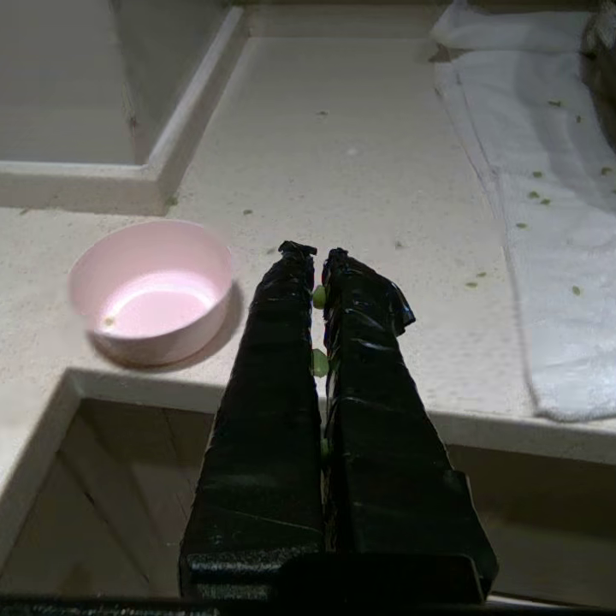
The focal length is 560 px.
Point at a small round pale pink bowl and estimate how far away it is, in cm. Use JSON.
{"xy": [150, 279], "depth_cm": 45.7}
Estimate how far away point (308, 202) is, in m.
0.515
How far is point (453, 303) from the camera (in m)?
0.423
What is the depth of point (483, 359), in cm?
38.8
